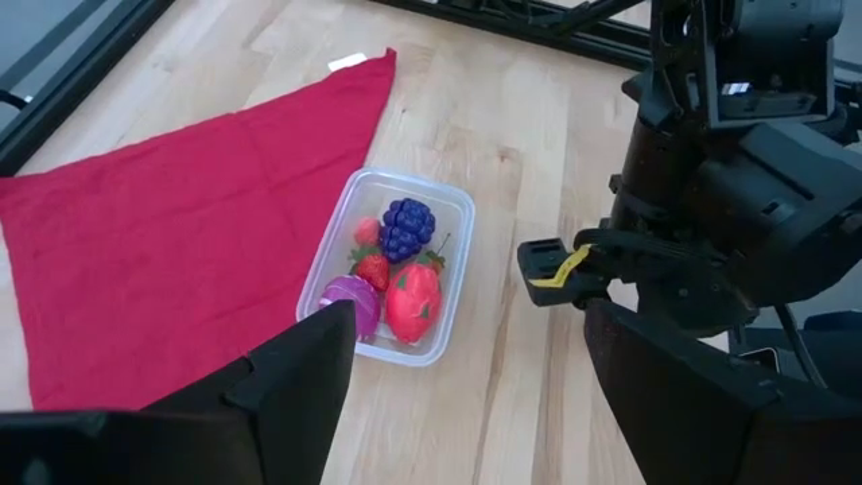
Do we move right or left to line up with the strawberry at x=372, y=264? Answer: Left.
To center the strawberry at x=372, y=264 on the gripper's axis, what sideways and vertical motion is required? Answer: 6.6 cm left, then 9.2 cm down.
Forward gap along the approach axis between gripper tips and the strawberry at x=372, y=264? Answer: 26.3 cm.
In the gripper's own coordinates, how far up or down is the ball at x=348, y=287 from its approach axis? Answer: 9.8 cm down.
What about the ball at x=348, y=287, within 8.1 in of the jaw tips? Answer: No.
